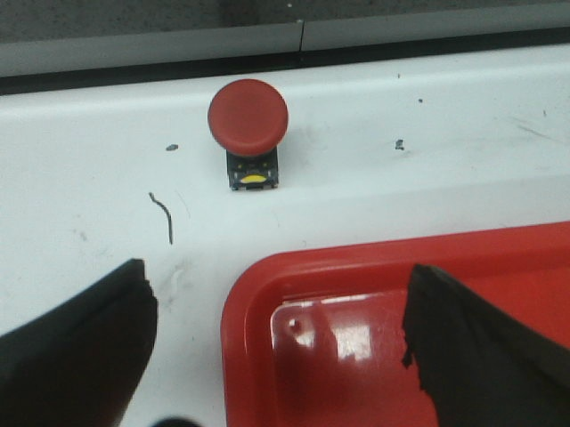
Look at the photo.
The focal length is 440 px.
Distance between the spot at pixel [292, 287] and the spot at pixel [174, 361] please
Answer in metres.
0.078 metres
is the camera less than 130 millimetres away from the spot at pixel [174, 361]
no
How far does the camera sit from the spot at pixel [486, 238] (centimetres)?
23.5 centimetres
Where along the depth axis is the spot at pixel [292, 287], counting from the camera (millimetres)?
237 millimetres
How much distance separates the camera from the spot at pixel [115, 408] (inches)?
3.4 inches
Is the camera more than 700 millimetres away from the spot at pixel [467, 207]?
no
